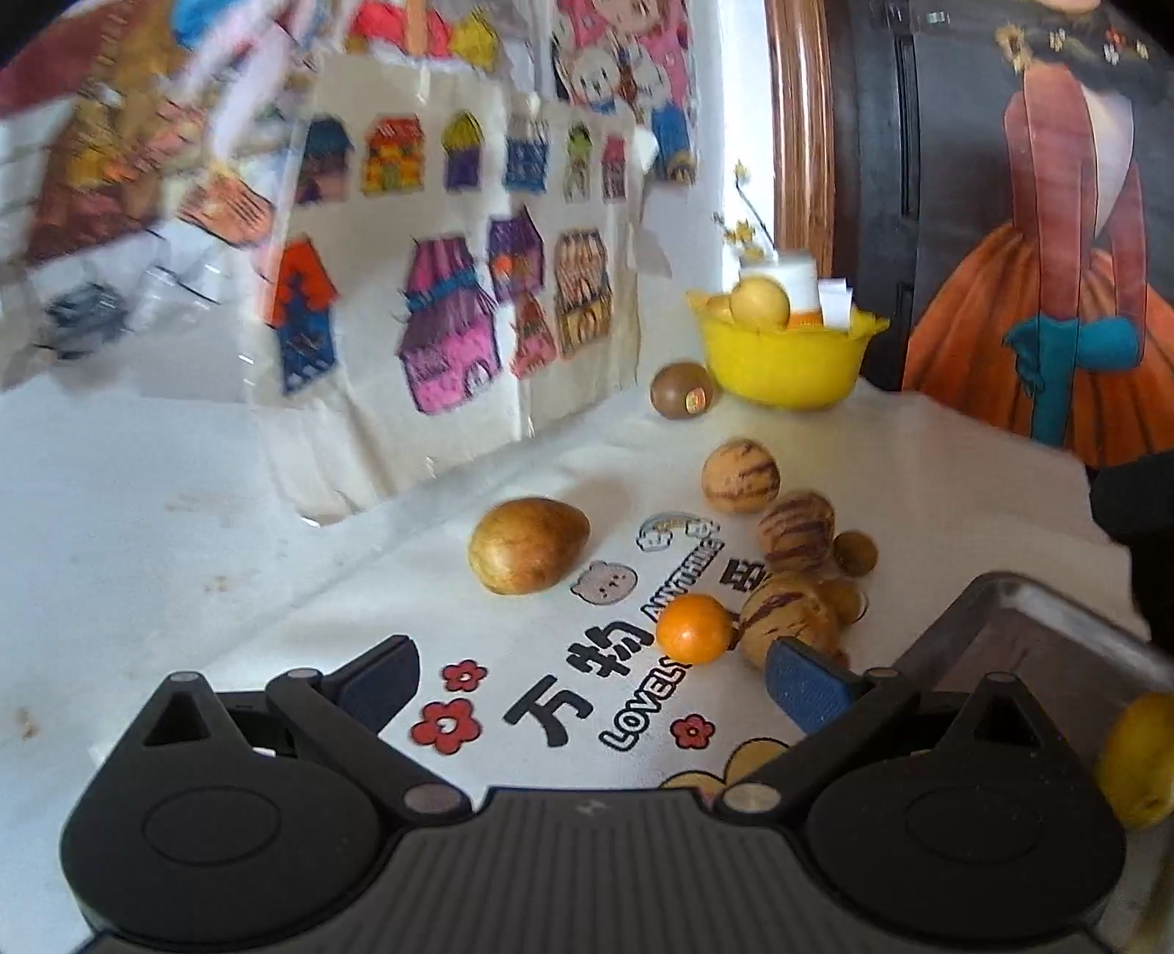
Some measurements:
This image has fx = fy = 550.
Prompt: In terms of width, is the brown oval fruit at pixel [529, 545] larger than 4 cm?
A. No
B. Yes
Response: B.

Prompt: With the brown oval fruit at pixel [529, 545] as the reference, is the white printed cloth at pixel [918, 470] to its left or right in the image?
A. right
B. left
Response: A.

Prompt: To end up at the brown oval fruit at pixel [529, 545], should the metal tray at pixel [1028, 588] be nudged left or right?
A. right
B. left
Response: B.

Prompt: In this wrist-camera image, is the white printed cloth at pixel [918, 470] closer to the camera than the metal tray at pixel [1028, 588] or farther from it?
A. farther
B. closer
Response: A.

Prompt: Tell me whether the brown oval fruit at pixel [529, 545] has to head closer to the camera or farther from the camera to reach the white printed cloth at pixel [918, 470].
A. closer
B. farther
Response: B.

